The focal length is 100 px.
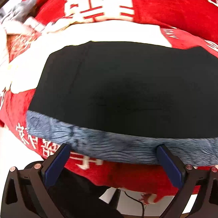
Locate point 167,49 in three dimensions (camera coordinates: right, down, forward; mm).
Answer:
(93, -97, 127)

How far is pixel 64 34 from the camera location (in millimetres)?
248

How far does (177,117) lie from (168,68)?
0.223ft

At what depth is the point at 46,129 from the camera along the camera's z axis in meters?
0.13

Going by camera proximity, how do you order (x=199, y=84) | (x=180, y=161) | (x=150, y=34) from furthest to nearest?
1. (x=150, y=34)
2. (x=199, y=84)
3. (x=180, y=161)

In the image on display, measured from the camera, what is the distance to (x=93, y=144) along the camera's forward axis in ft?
0.36

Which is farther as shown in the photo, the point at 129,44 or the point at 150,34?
the point at 150,34

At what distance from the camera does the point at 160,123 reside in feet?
0.31

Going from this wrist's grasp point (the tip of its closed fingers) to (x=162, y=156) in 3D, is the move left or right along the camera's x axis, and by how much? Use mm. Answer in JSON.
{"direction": "right", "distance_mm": 46}

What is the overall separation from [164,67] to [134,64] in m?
0.04

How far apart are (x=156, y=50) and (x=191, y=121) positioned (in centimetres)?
11.6

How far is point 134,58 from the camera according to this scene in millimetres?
129

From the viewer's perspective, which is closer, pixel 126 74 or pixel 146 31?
pixel 126 74

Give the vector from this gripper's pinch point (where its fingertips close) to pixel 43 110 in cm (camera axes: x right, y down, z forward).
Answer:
(-10.0, -4.0, 0.1)

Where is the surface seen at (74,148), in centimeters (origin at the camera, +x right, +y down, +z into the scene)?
(-4.3, 4.7, 11.4)

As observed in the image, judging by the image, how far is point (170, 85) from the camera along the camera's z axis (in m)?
0.11

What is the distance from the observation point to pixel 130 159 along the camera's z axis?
4.10 inches

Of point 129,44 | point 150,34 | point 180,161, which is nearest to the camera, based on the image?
point 180,161

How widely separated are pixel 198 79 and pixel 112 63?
12.4 cm

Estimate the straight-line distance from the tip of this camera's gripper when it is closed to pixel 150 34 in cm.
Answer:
23.7

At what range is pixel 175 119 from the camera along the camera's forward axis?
0.300 feet

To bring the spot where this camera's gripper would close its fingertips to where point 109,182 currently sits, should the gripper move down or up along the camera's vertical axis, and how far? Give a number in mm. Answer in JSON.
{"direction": "down", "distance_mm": 51}

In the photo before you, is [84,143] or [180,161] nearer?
[180,161]

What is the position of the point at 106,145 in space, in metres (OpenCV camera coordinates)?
(-0.003, 0.039, 0.106)

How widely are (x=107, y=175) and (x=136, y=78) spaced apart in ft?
0.40

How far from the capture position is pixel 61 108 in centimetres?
12.4

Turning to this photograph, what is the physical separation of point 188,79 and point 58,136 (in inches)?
7.38
